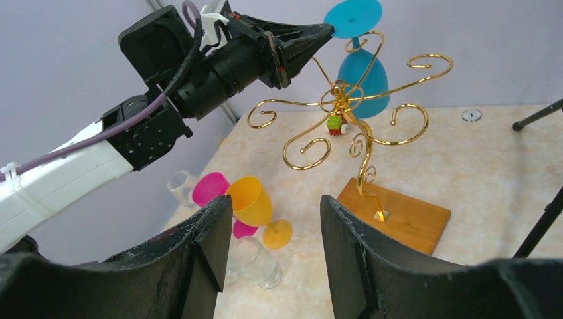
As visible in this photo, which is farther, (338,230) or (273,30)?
(273,30)

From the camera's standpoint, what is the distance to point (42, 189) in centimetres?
29.0

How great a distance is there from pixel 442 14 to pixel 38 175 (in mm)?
701

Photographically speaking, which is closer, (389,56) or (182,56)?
(182,56)

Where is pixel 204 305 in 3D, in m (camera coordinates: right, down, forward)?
(-0.026, 0.048, 0.096)

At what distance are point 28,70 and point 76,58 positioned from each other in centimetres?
10.3

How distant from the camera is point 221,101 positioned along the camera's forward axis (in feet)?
1.139

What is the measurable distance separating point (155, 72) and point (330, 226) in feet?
0.900

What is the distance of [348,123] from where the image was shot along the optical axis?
2.644 ft

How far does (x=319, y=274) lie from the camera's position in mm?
561

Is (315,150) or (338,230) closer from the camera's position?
(338,230)

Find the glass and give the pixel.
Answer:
[377, 79]

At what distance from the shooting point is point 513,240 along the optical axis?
46.4 centimetres

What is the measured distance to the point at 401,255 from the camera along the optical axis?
7.5 cm

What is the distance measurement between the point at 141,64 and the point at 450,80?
2.141 feet

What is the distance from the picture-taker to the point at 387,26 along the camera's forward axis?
626mm

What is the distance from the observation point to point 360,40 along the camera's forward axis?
0.661 meters

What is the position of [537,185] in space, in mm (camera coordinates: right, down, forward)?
(456, 42, 505)
